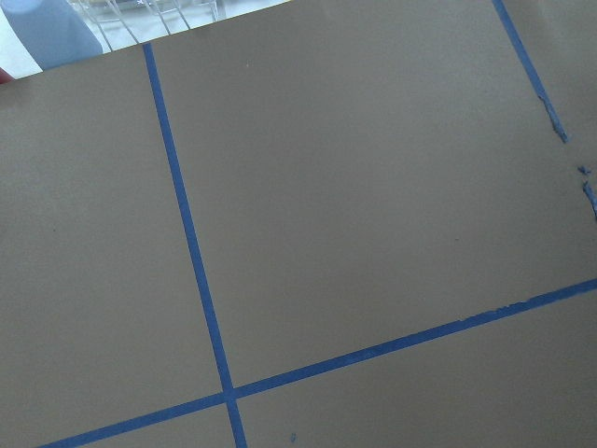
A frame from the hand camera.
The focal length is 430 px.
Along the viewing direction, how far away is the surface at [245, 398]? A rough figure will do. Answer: 414 millimeters.
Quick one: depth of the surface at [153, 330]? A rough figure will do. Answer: 431 millimeters.
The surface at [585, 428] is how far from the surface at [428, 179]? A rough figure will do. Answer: 274 millimeters.
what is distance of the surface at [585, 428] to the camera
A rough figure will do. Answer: 396 millimeters.
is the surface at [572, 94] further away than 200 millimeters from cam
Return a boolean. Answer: True
